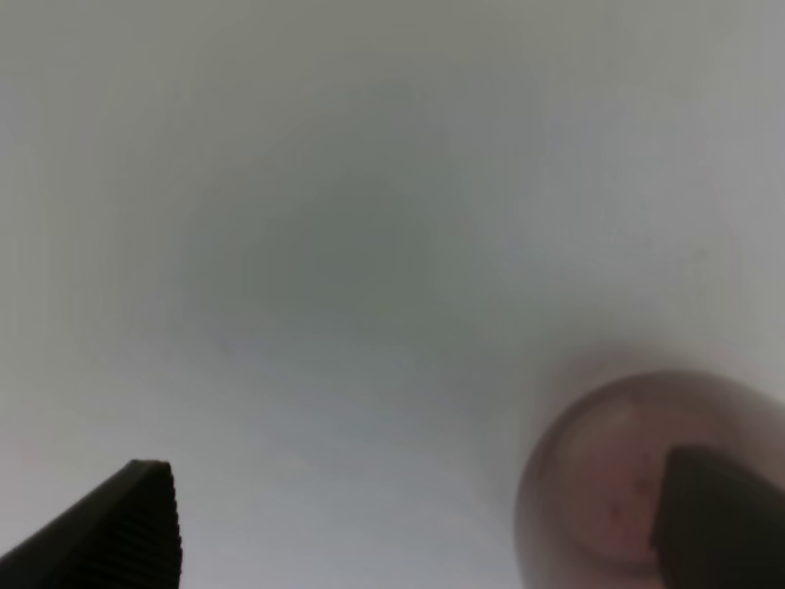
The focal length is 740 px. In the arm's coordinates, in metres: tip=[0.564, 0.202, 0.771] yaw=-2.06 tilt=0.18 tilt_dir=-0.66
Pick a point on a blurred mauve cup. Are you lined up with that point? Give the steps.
Blurred mauve cup: at (613, 471)
Spot straight below the gripper: (407, 393)
Offset right in the picture ≈ 0.045 m
Offset up in the picture ≈ -0.019 m
Picture right, in the arm's axes = (cos(yaw), sin(yaw)) = (cos(-2.06), sin(-2.06)) = (-0.470, -0.883)
Picture up, in the arm's axes = (-sin(yaw), cos(yaw)) = (0.883, -0.470)
Move = offset right × picture right + offset up × picture up = 0.045 × (-0.470, -0.883) + (-0.019) × (0.883, -0.470) = (-0.038, -0.031) m
Goal = tip + move = (0.564, 0.202) + (-0.038, -0.031) = (0.526, 0.171) m
Length of the move = √((-0.038)² + (-0.031)²) = 0.049 m
Lined up (within 0.02 m)? 0.049 ≥ 0.02, so no
